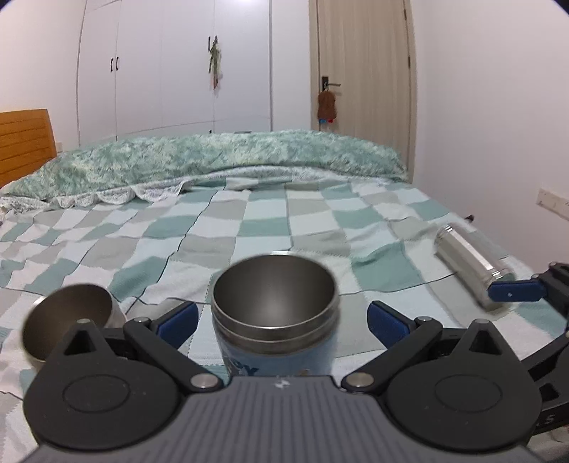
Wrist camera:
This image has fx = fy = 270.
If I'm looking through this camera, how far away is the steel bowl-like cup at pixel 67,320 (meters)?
0.135 m
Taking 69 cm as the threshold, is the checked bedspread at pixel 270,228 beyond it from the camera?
nope
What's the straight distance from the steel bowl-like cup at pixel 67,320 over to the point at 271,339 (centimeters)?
14.7 cm
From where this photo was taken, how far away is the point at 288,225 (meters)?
0.540 m
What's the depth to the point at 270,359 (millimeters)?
133 mm
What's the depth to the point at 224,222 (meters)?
0.563 m
